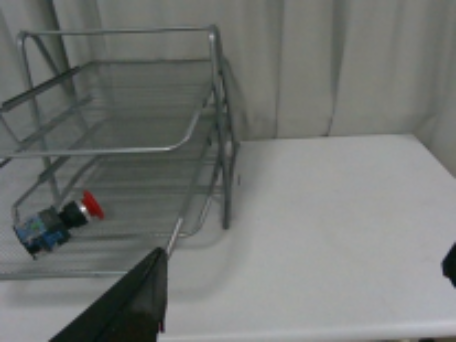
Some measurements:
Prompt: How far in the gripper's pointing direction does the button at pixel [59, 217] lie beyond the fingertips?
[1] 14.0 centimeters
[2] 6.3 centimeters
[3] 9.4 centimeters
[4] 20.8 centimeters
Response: 4

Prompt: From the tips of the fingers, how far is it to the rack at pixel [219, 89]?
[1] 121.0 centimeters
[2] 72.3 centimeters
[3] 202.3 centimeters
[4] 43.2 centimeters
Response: 4

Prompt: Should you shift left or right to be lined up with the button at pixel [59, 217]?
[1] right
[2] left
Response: 2

